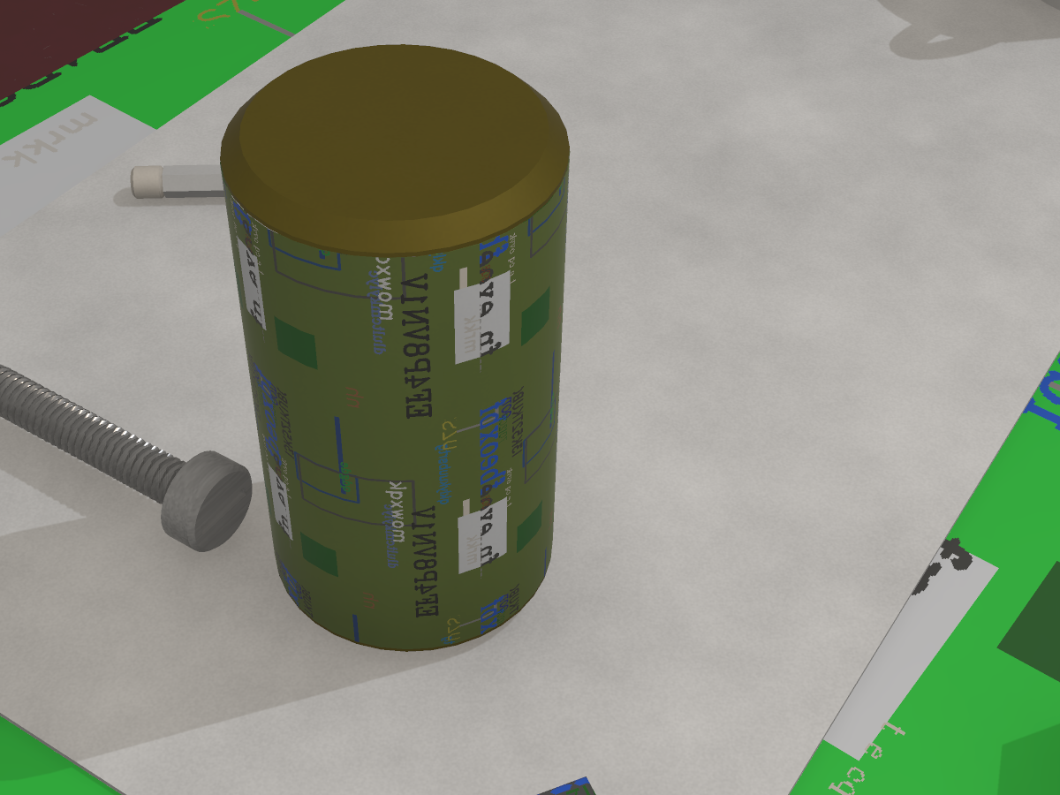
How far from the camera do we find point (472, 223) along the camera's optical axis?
282mm

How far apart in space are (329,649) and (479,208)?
12.6cm

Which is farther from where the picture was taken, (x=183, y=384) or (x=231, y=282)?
(x=231, y=282)

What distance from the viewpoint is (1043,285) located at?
0.46 m

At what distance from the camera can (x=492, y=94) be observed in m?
0.31

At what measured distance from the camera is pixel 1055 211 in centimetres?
48.8

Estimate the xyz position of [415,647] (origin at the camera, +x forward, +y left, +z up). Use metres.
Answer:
(0.357, 0.026, -0.056)

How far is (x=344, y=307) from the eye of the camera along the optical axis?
0.29m

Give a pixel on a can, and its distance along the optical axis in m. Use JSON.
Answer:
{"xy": [403, 335], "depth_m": 0.293}

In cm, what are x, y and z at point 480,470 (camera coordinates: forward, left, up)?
(32.4, 1.0, -1.5)

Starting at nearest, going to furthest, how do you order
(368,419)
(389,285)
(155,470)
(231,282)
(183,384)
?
(389,285) → (368,419) → (155,470) → (183,384) → (231,282)

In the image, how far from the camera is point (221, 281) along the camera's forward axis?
456mm

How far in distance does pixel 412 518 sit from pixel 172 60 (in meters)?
0.27

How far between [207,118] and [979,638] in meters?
0.29

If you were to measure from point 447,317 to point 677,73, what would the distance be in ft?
0.90

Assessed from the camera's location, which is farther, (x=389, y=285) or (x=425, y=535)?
(x=425, y=535)

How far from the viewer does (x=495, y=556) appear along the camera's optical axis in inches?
13.61

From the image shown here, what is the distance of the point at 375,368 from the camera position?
11.75 inches
